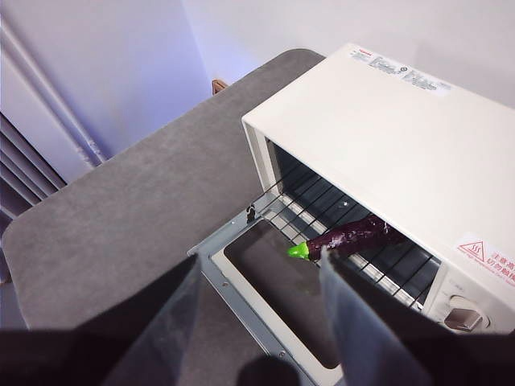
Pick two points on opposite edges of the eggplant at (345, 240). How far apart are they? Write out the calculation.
Actual size ~ 3.9 cm
Endpoints: (341, 225), (349, 256)
Size in the image = sqrt((349 - 341)**2 + (256 - 225)**2) = 32 px
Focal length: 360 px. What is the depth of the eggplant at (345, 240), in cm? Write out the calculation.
Distance from the camera = focal length * actual size / size in the image = 360 * 3.9 / 32 = 43.9 cm
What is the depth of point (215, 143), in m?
0.736
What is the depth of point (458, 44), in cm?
55.9
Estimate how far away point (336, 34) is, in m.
0.759
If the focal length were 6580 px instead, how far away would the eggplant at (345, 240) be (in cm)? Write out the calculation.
Distance from the camera = focal length * actual size / size in the image = 6580 * 3.9 / 32 = 801.9 cm
